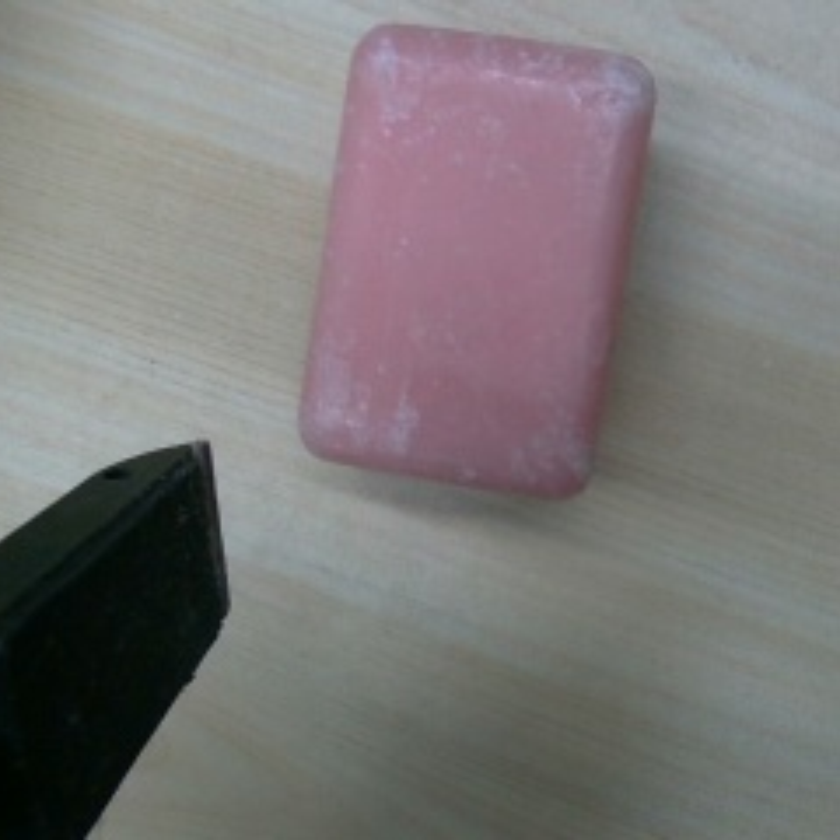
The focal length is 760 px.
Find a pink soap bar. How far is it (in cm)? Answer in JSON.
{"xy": [495, 124], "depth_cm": 12.5}
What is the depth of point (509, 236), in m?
0.13
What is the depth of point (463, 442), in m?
0.13
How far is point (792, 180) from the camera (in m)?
0.15
